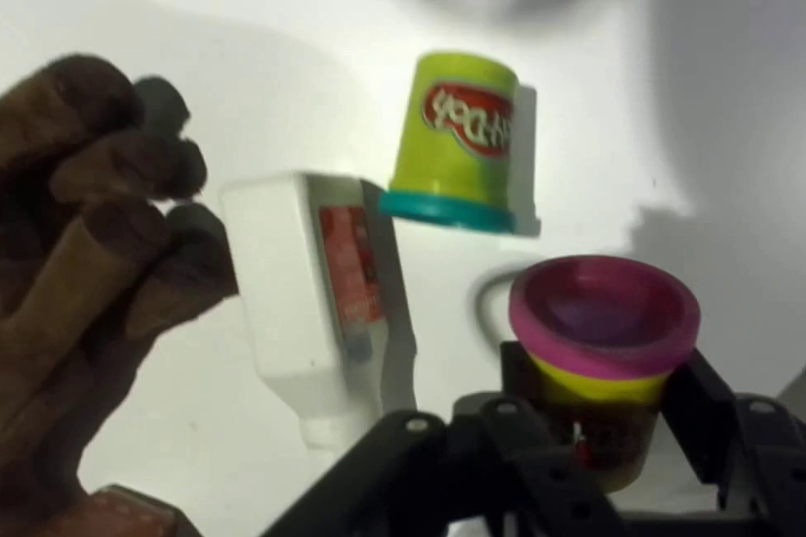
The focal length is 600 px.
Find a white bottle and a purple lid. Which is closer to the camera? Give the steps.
White bottle: pixel (296, 215), depth ≈ 19.9 cm
Purple lid: pixel (605, 316), depth ≈ 17.1 cm
Compare the depths: 17.1 < 19.9
Closer: purple lid
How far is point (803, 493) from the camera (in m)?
0.092
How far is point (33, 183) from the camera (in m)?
0.248
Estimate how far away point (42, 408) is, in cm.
24.6
